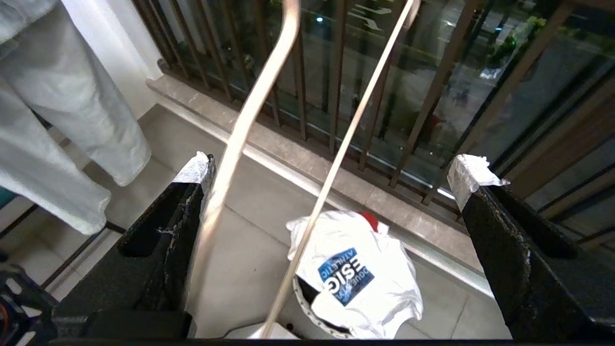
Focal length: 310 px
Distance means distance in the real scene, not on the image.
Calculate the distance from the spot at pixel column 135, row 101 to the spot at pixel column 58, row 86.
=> around 795 mm
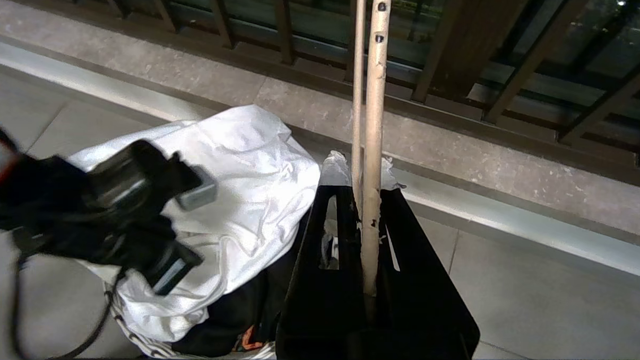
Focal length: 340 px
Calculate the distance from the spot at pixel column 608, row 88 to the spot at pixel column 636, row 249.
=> around 363 mm
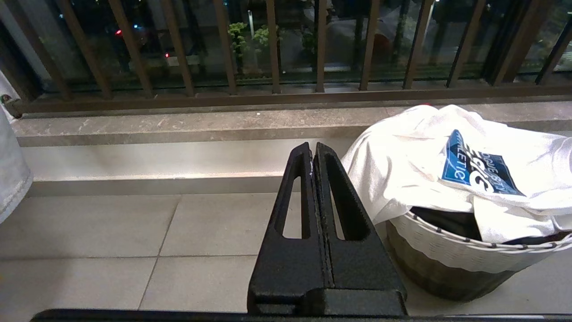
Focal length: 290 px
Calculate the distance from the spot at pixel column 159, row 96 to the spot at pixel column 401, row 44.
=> around 718 mm
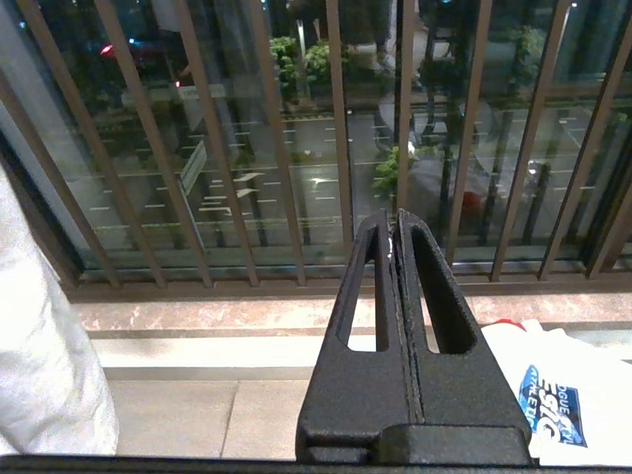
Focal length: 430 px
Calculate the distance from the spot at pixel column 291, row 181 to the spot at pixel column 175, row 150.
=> around 252 mm
